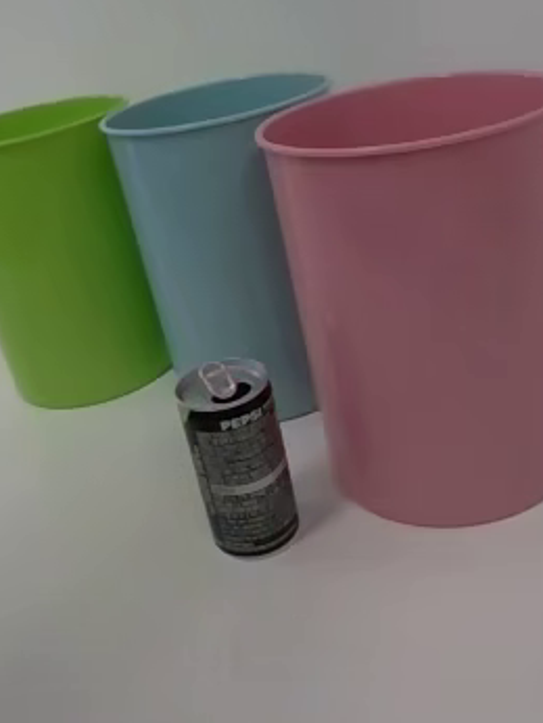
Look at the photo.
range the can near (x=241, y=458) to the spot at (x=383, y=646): 0.118 m
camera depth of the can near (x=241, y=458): 0.443 m
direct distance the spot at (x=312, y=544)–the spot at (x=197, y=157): 0.245 m
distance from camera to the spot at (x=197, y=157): 0.509 m
